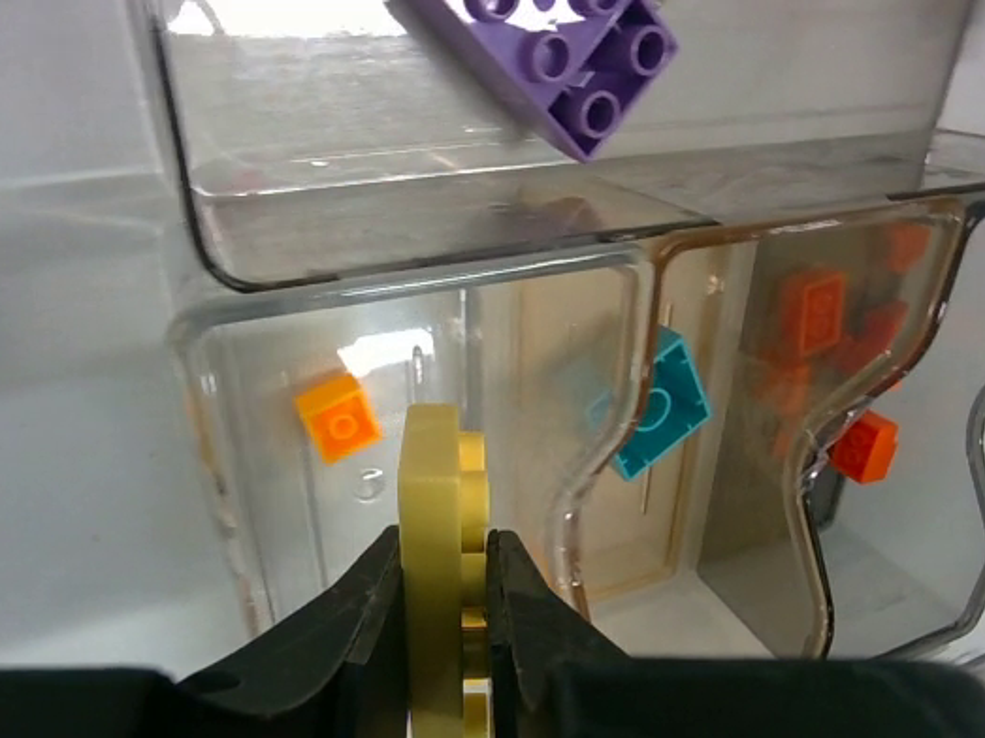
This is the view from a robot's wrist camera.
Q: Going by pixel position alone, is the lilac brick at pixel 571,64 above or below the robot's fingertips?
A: The lilac brick at pixel 571,64 appears above the robot's fingertips in the photo.
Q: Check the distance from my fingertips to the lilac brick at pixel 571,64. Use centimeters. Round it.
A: It's 10 cm.
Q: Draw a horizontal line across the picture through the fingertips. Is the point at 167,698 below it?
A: Yes.
